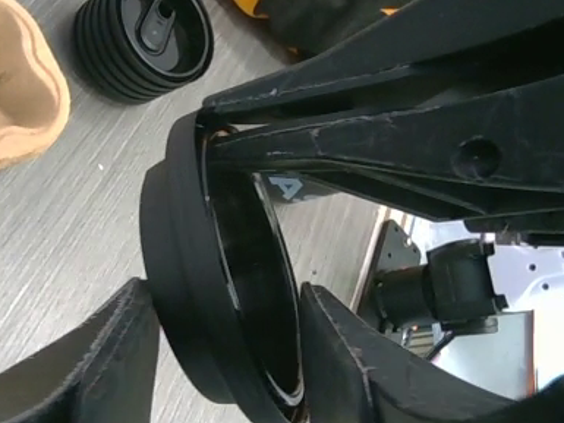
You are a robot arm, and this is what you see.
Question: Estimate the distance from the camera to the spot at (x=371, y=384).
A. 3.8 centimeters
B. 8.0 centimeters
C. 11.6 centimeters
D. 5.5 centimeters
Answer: B. 8.0 centimeters

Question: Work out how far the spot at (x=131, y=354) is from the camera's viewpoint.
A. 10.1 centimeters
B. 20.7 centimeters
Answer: A. 10.1 centimeters

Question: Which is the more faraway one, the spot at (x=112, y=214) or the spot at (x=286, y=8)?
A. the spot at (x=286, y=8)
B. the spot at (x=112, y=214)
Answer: A. the spot at (x=286, y=8)

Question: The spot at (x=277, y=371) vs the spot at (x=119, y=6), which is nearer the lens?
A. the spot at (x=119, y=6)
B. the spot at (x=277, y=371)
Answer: B. the spot at (x=277, y=371)

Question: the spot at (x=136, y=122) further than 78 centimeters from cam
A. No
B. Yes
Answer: A. No

